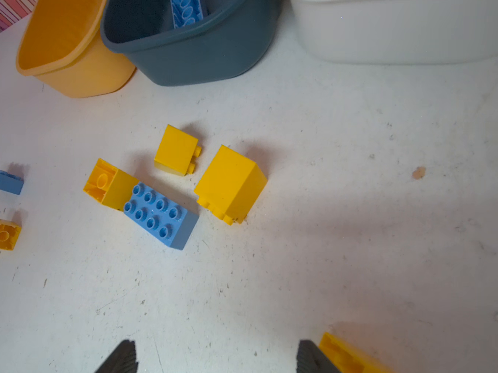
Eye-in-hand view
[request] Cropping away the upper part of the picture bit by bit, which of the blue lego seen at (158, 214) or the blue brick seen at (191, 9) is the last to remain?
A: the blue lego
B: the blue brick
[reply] A
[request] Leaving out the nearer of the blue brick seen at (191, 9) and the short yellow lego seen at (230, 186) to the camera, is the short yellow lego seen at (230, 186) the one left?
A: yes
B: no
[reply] B
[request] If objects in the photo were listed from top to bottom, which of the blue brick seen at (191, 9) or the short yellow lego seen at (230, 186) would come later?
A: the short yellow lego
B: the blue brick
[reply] A
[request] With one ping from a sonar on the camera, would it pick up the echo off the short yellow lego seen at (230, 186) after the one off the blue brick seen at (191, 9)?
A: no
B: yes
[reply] A
